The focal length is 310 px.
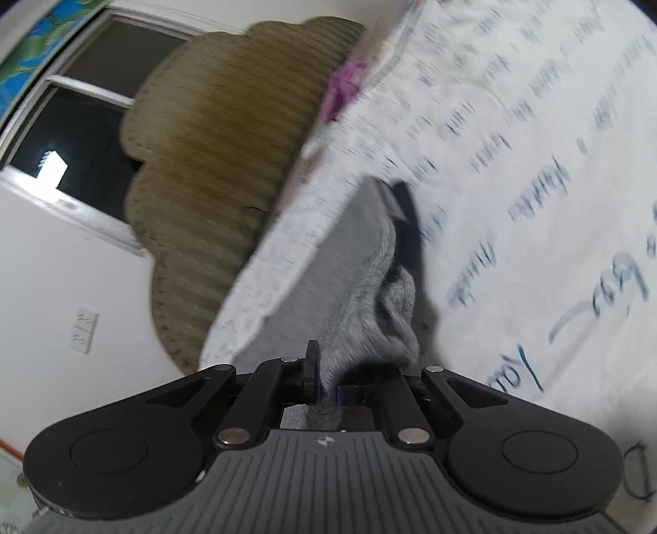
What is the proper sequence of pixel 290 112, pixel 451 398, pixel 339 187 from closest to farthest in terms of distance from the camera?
1. pixel 451 398
2. pixel 339 187
3. pixel 290 112

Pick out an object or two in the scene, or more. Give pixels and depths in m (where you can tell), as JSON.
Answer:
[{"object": "dark window", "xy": [74, 136]}, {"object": "wall socket", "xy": [84, 329], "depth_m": 0.907}]

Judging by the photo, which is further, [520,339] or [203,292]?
[203,292]

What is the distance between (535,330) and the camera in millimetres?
115

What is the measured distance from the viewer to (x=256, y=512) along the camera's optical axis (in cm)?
3.7

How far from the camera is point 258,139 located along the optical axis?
1197 mm

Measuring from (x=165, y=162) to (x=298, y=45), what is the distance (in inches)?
39.24

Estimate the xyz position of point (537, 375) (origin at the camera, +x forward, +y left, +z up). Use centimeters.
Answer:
(10.5, -9.1, -4.2)

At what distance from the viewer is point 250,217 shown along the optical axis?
1163mm

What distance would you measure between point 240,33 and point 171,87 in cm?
54.9

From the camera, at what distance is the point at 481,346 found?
140mm

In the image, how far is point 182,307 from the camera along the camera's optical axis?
1040 millimetres

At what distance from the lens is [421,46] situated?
0.34 meters

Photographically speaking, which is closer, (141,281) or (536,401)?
(536,401)

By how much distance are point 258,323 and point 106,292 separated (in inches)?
33.87

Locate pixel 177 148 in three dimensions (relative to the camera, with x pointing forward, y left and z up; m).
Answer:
(1.045, 0.604, 0.521)

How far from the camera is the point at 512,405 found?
6.2cm

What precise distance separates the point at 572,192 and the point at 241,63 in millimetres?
1558
